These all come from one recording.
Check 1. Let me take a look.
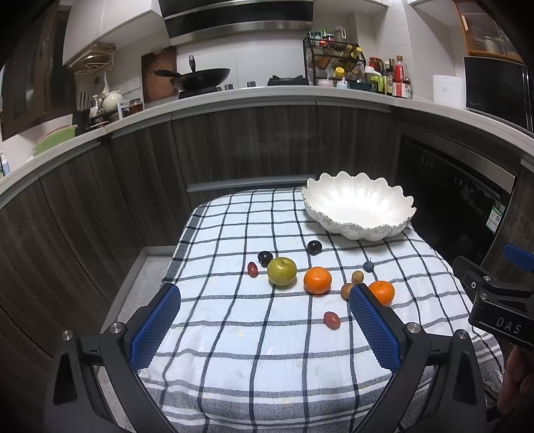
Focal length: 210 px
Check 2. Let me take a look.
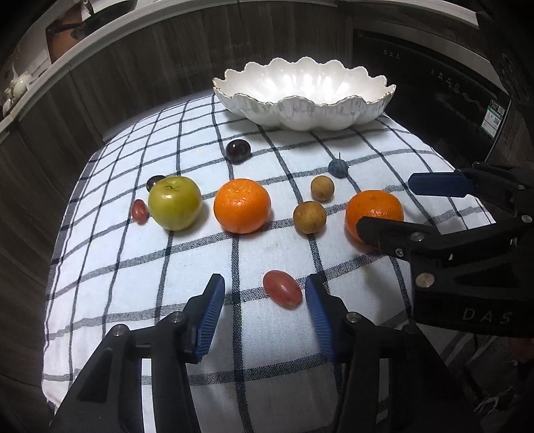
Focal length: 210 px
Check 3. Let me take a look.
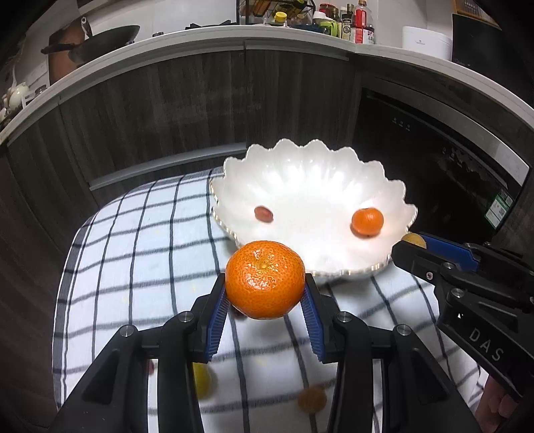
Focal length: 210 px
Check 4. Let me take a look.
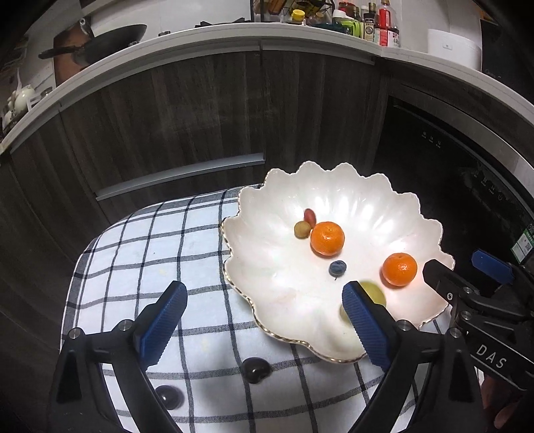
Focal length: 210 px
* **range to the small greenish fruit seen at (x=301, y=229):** 28.3cm
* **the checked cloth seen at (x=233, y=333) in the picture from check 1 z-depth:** 26.2cm
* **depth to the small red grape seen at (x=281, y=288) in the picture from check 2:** 12.5cm
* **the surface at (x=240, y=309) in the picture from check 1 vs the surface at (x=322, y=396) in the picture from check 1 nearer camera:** the surface at (x=322, y=396) in the picture from check 1
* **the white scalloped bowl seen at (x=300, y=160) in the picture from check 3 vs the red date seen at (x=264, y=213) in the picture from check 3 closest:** the red date
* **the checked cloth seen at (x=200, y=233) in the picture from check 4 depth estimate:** 30.5cm
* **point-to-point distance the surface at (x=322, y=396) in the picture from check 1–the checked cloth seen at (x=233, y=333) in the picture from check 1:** 14.9cm
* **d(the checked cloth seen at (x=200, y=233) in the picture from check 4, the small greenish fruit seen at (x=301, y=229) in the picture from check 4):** 15.3cm
